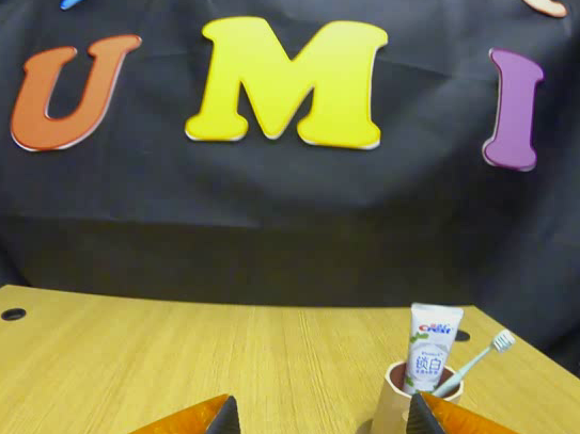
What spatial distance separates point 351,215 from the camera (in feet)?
1.471

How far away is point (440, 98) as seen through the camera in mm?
425

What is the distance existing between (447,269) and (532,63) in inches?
17.46

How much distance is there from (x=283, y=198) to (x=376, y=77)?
23.1cm

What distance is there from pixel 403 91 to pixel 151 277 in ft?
1.491

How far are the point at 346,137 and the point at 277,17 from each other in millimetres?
232

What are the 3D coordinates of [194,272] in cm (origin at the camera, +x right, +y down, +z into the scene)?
(-13.2, 8.3, 45.2)

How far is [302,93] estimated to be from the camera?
43.1 cm

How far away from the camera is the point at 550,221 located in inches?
18.34

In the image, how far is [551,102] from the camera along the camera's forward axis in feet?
1.425

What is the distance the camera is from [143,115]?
410mm

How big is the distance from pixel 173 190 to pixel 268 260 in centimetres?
16.5

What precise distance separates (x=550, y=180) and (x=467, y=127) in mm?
198

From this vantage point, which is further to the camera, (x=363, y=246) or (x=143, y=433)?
(x=363, y=246)

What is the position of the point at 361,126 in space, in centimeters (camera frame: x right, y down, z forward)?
(9.1, -14.0, 43.5)

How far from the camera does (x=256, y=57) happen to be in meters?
0.423

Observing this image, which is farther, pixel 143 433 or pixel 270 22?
pixel 270 22

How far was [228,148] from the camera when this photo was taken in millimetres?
431

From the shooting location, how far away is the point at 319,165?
1.438 feet

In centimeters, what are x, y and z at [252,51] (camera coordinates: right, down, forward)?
(-5.7, -26.2, 42.2)

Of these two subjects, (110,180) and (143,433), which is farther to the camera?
(110,180)
